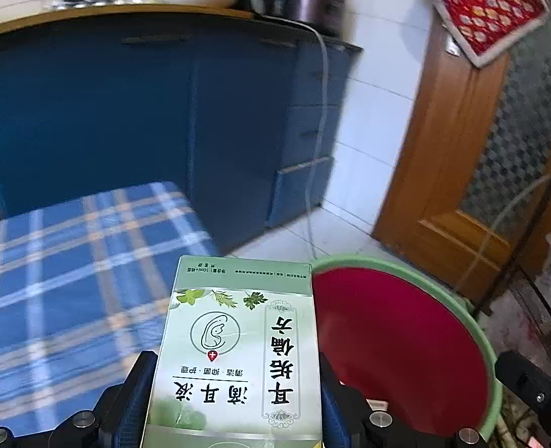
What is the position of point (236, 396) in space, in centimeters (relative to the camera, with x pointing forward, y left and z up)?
(8.5, 1.1, -5.3)

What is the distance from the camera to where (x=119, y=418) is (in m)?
0.062

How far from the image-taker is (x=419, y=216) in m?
1.166

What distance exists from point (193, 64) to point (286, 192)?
670 mm

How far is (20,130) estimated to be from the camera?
391 millimetres

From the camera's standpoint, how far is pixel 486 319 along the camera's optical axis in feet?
1.906

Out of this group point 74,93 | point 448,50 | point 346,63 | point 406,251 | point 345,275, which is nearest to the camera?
point 345,275

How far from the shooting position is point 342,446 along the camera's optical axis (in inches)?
2.63

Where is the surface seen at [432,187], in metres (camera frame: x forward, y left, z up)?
(1.091, -0.604, 0.158)

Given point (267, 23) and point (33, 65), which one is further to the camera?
point (267, 23)

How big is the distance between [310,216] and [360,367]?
1.046 m

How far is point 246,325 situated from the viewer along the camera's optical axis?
0.106 meters

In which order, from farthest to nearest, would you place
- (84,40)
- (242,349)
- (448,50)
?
(448,50), (84,40), (242,349)

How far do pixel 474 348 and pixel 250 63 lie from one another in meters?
0.790

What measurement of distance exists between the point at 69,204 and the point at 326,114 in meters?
1.062

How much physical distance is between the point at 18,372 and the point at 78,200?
22.8 cm

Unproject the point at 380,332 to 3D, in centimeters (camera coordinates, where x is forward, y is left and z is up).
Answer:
(37.8, -14.2, -13.7)

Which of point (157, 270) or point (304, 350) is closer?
point (304, 350)

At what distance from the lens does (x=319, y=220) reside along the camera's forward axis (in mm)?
1430

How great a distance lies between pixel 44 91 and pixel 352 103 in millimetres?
1135

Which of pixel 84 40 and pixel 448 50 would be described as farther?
pixel 448 50

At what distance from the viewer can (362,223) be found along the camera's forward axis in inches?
56.02

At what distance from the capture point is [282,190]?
3.880 feet
